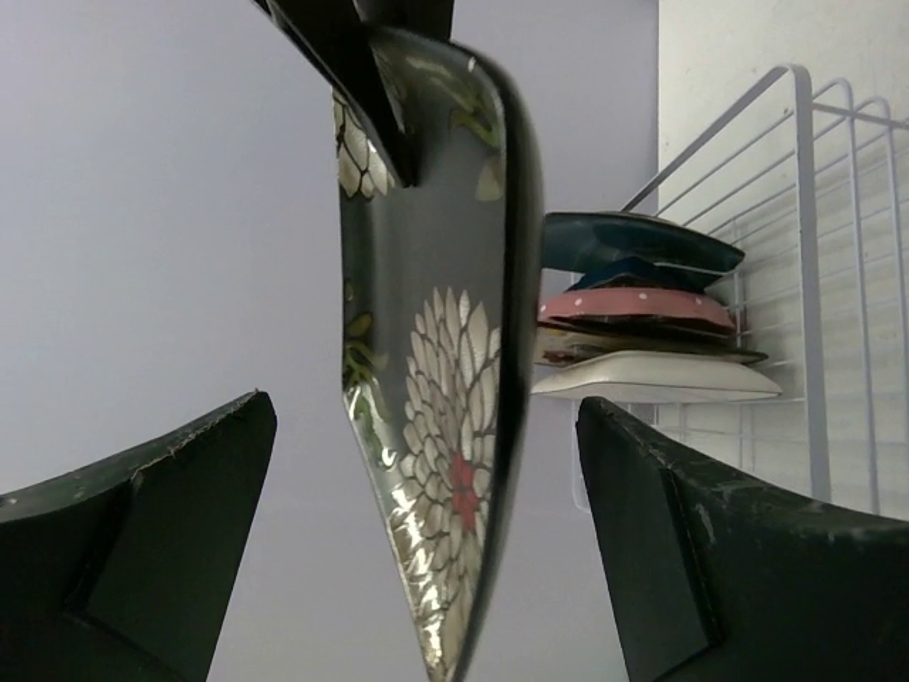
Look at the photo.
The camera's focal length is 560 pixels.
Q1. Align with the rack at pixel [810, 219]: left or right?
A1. From what I can see, right.

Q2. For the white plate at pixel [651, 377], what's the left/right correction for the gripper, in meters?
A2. Approximately 0.158 m to the right.

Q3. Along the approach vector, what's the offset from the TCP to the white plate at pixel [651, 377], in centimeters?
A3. Something like 16.3 cm.

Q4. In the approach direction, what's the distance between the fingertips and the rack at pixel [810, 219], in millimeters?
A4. I'd say 158 mm.

